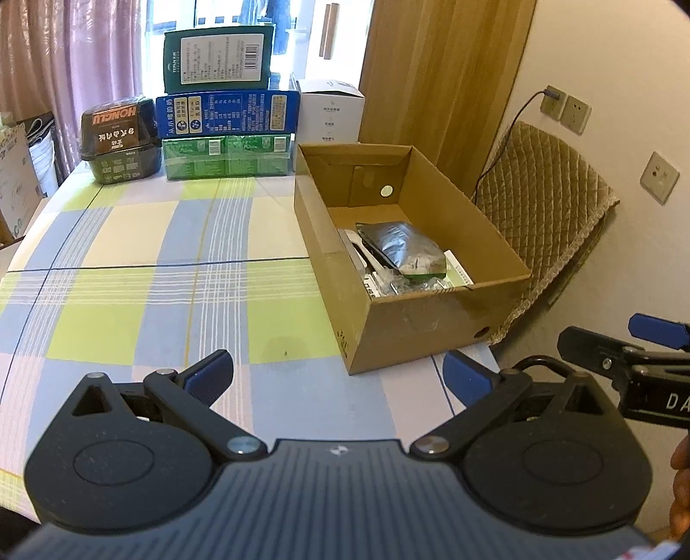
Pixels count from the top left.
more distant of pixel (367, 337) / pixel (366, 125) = Pixel (366, 125)
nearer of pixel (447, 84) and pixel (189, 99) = Pixel (189, 99)
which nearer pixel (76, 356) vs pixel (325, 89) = Pixel (76, 356)
